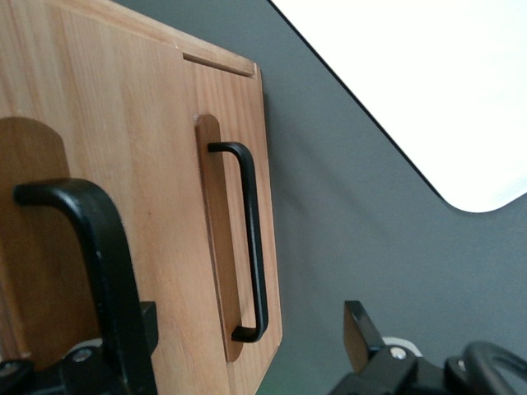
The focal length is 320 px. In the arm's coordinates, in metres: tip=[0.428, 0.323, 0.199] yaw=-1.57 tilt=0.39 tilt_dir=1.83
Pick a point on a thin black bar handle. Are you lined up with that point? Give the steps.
Thin black bar handle: pixel (248, 335)
Spot straight below the gripper: (331, 202)
Gap right in the picture ≈ -0.044 m
Gap up in the picture ≈ -0.088 m
Picture right, in the arm's axes = (cos(yaw), sin(yaw)) = (cos(-1.57), sin(-1.57)) = (0.001, -1.000)
Picture up, in the arm's axes = (-sin(yaw), cos(yaw)) = (1.000, 0.001)
Move = gap right × picture right + gap up × picture up = -0.044 × (0.001, -1.000) + (-0.088) × (1.000, 0.001) = (-0.088, 0.044) m
Target = tip + move = (0.428, 0.323) + (-0.088, 0.044) = (0.340, 0.367) m
Length of the move = √((-0.088)² + 0.044²) = 0.098 m
Lined up (within 0.02 m)? 0.098 ≥ 0.02, so no
